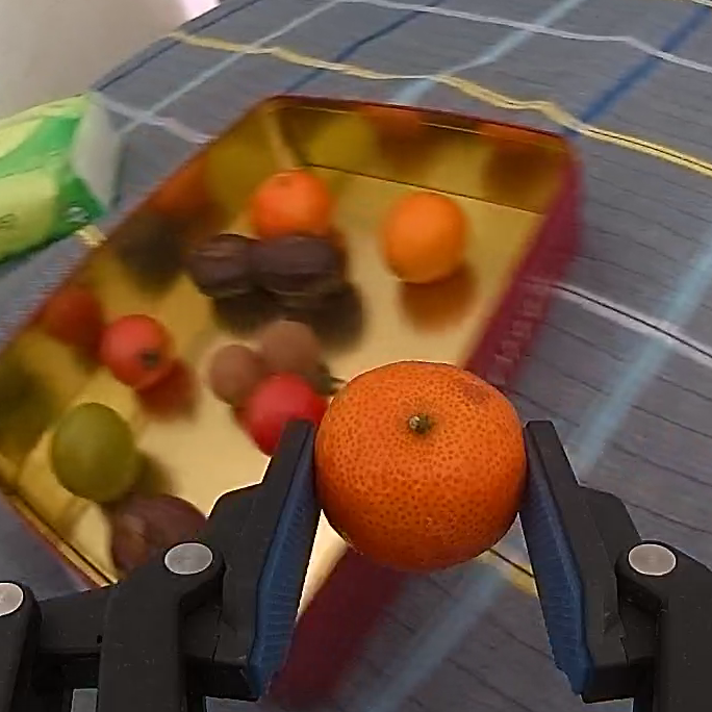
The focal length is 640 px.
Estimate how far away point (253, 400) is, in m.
0.218
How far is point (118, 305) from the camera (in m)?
0.279
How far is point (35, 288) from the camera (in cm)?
29.9
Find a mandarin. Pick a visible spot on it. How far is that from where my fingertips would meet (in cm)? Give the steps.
Where the fingertips would meet: at (420, 445), depth ≈ 12.9 cm
Mandarin: at (418, 461), depth ≈ 10.0 cm
Forward = object depth - fingertip depth = 10.0 - 12.9 = -2.9 cm
Right of the fingertips ≈ -0.1 cm
Down from the fingertips ≈ -0.6 cm
Distance = √(forward² + right² + down²) = √((-2.9)² + (-0.1)² + (-0.6)²) = 3.0 cm
